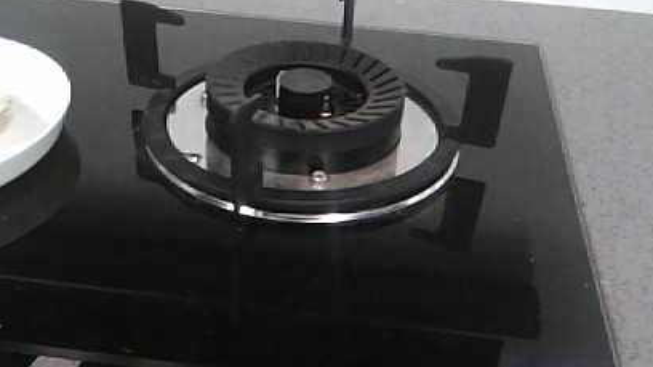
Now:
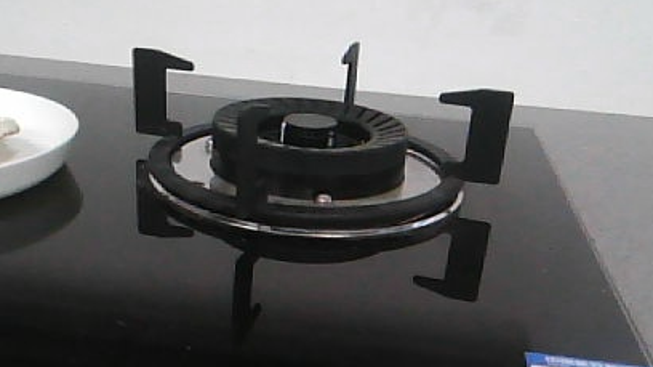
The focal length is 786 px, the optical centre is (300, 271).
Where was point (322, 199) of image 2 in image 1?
[317, 176]
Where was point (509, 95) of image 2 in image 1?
[508, 64]
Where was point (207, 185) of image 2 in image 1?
[203, 159]
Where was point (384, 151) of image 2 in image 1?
[379, 124]
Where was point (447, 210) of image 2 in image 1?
[441, 179]
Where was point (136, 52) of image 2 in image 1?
[124, 6]
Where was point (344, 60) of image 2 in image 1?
out of view
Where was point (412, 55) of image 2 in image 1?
out of view
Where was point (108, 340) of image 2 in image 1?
out of view
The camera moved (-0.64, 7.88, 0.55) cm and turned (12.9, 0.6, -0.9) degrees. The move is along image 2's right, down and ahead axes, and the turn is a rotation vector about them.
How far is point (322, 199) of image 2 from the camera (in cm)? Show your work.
Match in image 1: (317, 176)
Lens distortion: small
Without the rotation = (317, 176) rotated by (-12.9, -0.6, 0.9) degrees = (309, 354)
Shift in y = 354 - 199 = 155 px
Pixels from centre = 354 - 271 = 83 px
Depth = (focal length * move down - pixels from centre * move ahead) / shift = (786 * 7.88 - 83 * 0.55) / 155 = (6193.68 - 45.65) / 155 = 6148.03 / 155 = 39.7 cm
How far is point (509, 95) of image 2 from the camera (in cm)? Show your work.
Match in image 1: (508, 64)
Lens distortion: small
Without the rotation = (508, 64) rotated by (-12.9, -0.6, 0.9) degrees = (494, 249)
Shift in y = 249 - 95 = 154 px
Pixels from centre = 249 - 271 = -22 px
Depth = (focal length * move down - pixels from centre * move ahead) / shift = (786 * 7.88 - (-22) * 0.55) / 154 = (6193.68 - (-12.1)) / 154 = 6205.78 / 154 = 40.3 cm
